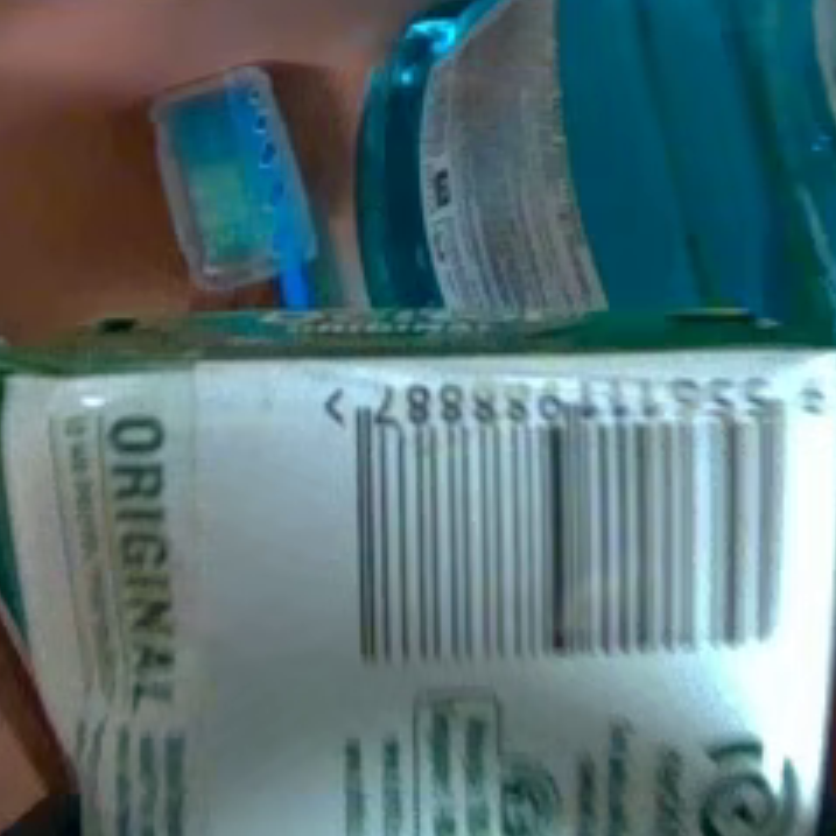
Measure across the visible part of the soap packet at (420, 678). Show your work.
Physical size: about 4.9 cm
Endpoints: (36, 678), (830, 678)
Size in the image = 830 - 36 = 794 px
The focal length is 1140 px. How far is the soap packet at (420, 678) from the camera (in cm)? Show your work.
Depth = focal length * physical size / size in the image = 1140 * 4.9 / 794 = 7.0 cm
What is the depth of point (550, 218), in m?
0.14
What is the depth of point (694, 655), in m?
0.07
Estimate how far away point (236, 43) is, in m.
0.18
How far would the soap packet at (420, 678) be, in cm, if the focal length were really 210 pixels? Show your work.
Depth = focal length * physical size / size in the image = 210 * 4.9 / 794 = 1.3 cm
